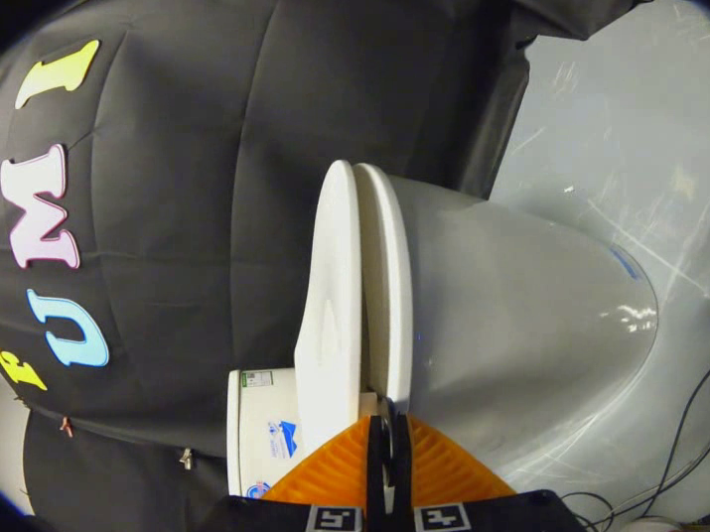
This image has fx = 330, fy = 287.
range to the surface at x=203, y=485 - 97 cm
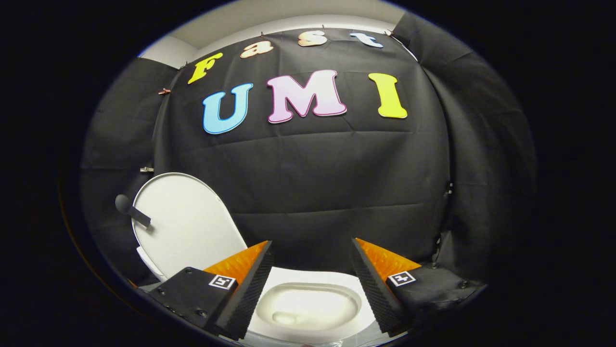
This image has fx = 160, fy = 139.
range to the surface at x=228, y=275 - 8 cm
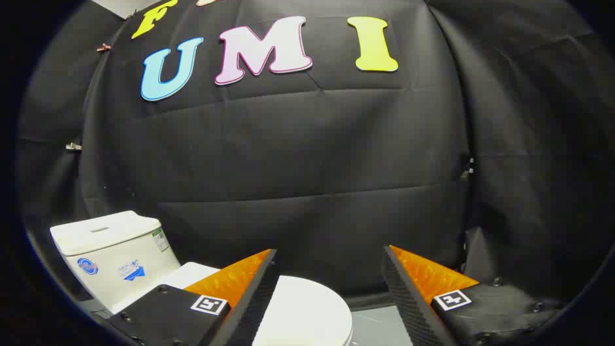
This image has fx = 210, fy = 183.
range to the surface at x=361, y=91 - 67 cm
